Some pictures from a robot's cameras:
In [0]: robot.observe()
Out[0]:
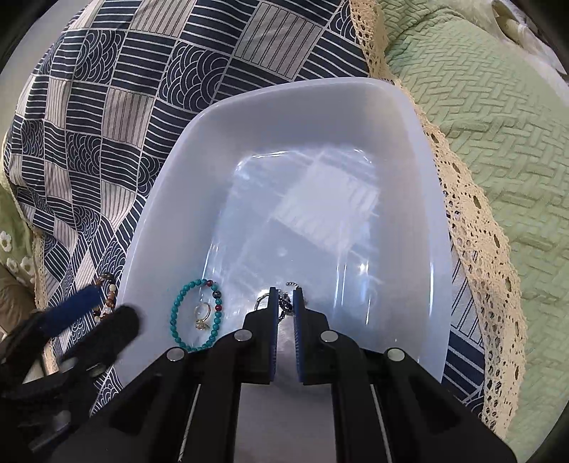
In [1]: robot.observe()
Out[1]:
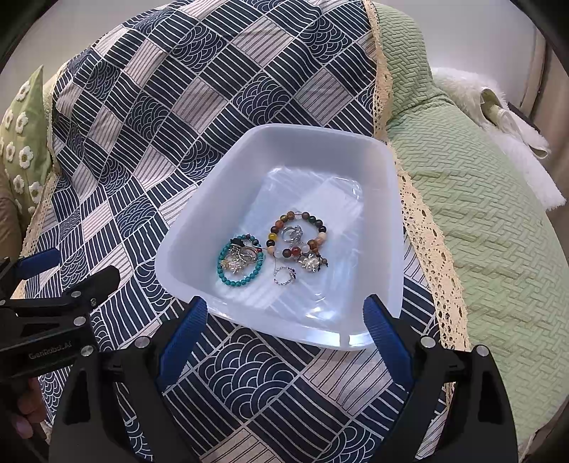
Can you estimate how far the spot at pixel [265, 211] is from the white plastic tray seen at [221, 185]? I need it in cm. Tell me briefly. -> Roughly 7.4 cm in a straight line.
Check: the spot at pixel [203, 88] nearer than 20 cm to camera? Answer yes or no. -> no
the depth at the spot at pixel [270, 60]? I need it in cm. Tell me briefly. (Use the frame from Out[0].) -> 17.7 cm from the camera.
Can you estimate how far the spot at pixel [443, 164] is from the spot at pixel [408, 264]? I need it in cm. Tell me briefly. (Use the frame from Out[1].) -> About 16.1 cm.
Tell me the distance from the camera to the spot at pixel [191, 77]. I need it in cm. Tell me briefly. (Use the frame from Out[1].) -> Estimated at 26.0 cm.
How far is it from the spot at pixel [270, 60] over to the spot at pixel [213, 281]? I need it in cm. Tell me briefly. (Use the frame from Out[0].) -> Straight line: 23.2 cm.
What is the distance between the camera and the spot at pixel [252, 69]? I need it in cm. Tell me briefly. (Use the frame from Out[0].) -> Around 18.2 cm.
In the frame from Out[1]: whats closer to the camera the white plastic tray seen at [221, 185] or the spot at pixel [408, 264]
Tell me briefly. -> The spot at pixel [408, 264], it seems.
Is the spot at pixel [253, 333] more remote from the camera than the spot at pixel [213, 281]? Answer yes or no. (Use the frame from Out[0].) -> no
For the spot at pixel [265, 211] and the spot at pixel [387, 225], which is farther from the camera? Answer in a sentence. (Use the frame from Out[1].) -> The spot at pixel [265, 211] is further away.
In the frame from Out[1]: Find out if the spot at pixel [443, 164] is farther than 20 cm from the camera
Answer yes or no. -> yes
